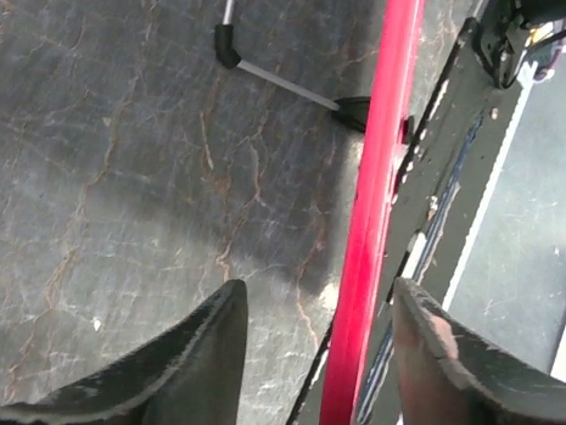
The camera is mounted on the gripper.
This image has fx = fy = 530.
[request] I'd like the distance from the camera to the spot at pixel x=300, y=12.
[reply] 0.356 meters
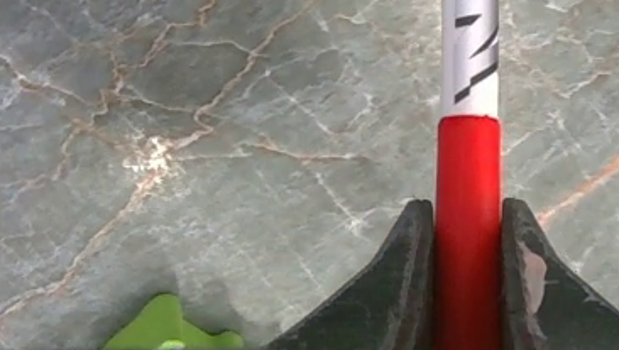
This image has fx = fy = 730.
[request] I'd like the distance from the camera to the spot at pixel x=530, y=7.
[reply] 0.178 meters
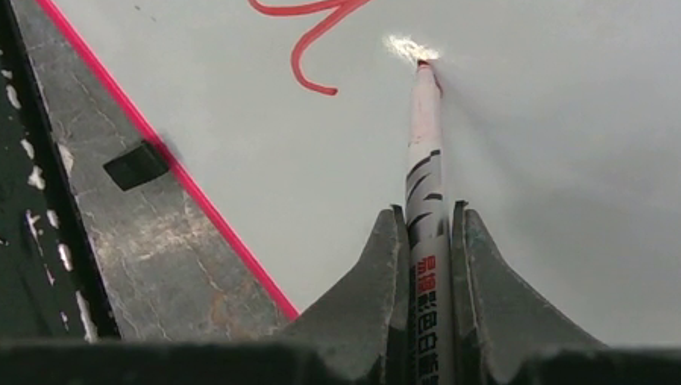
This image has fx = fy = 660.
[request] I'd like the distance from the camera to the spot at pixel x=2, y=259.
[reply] 0.288 meters
